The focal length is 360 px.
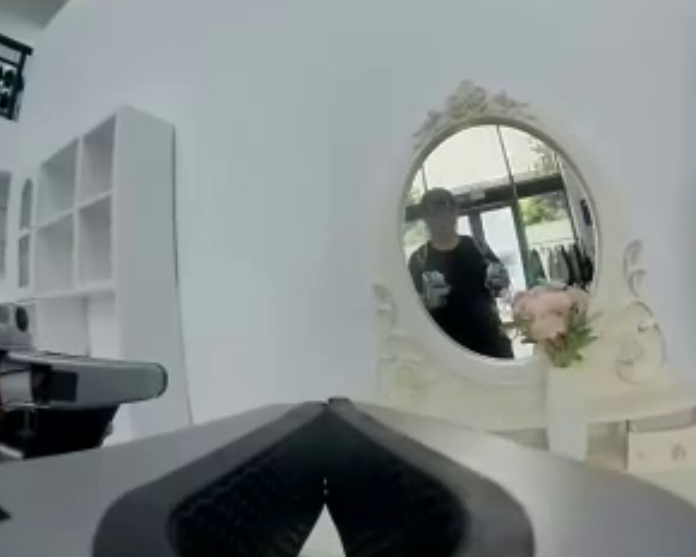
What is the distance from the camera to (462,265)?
2.796 ft

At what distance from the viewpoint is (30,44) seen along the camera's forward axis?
2.34 m

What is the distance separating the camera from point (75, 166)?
1.24 metres

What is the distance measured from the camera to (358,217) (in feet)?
3.06

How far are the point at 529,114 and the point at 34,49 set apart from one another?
396.4cm

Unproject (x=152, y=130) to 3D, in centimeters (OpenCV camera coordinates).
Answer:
(-73.0, -53.5, 116.3)

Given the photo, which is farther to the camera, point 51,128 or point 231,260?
point 51,128

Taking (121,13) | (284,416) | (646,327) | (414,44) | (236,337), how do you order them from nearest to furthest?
(284,416), (646,327), (414,44), (236,337), (121,13)

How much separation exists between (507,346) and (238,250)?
805 millimetres

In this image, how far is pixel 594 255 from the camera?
28.77 inches

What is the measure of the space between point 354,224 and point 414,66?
0.46m

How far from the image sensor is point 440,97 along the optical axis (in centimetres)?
83.5

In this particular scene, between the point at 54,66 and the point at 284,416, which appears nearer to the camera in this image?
the point at 284,416

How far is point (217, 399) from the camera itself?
3.760ft

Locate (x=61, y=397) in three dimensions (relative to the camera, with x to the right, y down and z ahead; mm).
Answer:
(-176, 81, 188)

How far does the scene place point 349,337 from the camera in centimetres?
94.5

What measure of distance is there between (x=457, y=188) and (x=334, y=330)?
478mm

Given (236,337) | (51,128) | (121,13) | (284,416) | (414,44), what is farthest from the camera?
(51,128)

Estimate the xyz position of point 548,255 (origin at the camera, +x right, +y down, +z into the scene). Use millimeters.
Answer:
(456, -42, 775)

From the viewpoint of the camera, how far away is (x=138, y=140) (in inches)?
43.58

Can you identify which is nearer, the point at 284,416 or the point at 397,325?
the point at 284,416

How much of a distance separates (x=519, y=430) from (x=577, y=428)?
13.1 cm

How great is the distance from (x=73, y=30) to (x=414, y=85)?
8.825 ft
